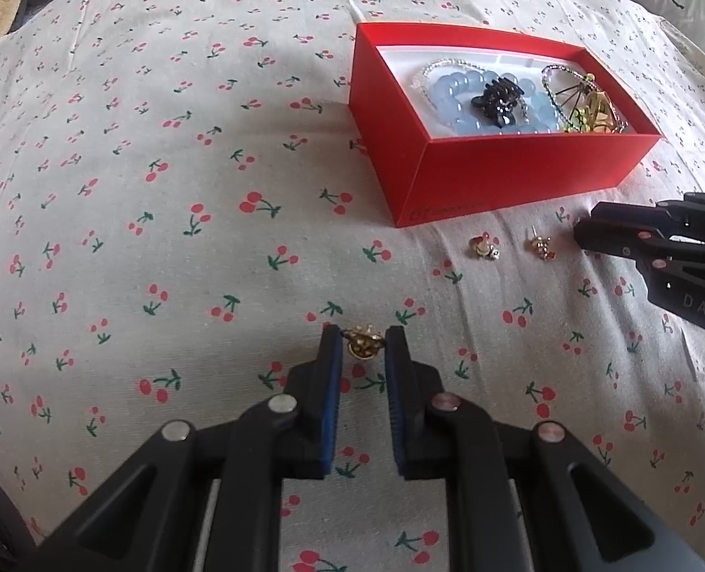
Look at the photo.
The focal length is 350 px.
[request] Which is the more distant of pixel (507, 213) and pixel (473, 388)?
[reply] Pixel (507, 213).
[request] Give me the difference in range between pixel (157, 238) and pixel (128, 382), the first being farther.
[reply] About 0.022 m.
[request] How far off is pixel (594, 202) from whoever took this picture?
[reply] About 0.176 m.
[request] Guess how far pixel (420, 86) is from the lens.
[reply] About 0.149 m.
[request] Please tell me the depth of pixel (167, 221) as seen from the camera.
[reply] About 0.143 m.
